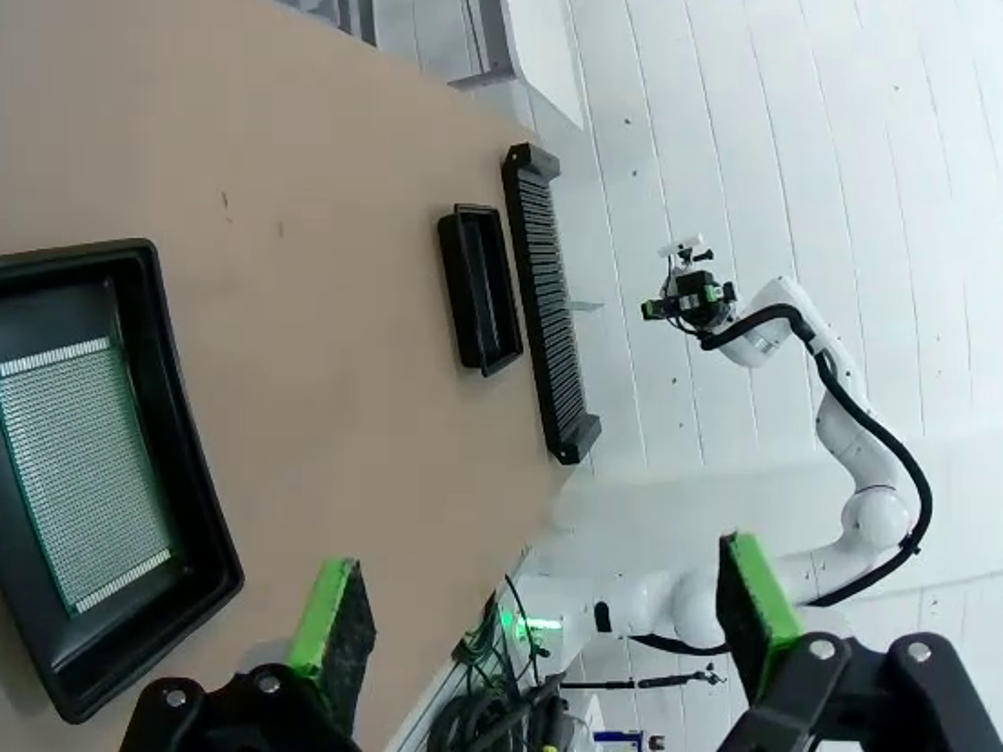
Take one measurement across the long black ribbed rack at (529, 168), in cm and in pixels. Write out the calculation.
Real size ≈ 47.4 cm
Edge pixels: (525, 143), (577, 463)
Apparent size = sqrt((577 - 525)^2 + (463 - 143)^2) = 324 px
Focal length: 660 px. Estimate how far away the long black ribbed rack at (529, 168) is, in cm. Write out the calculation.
Distance = focal length * real size / apparent size = 660 * 47.4 / 324 = 96.6 cm
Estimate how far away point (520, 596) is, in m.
1.097
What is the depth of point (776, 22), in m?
1.815
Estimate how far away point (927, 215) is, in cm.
181.9
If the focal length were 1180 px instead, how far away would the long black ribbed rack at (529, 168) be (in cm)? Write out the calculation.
Distance = focal length * real size / apparent size = 1180 * 47.4 / 324 = 172.6 cm
